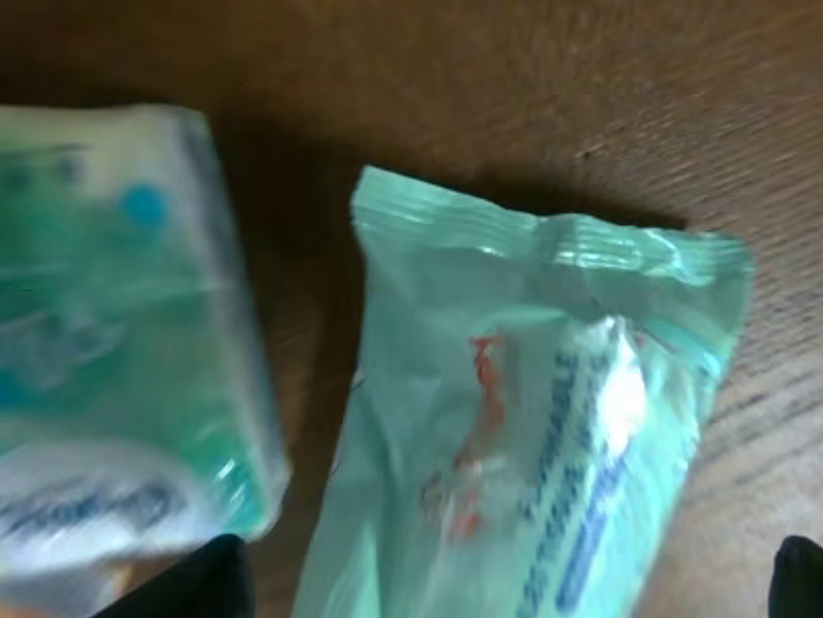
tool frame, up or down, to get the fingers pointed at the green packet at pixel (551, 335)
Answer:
up
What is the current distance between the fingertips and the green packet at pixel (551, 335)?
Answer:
3.6 cm
